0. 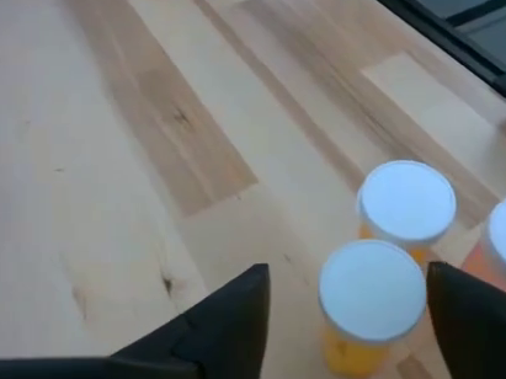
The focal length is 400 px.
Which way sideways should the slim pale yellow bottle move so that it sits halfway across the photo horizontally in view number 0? Left
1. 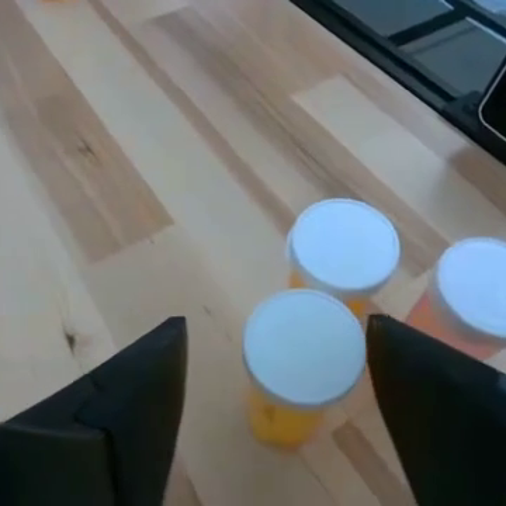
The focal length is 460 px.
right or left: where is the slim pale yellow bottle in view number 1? Right
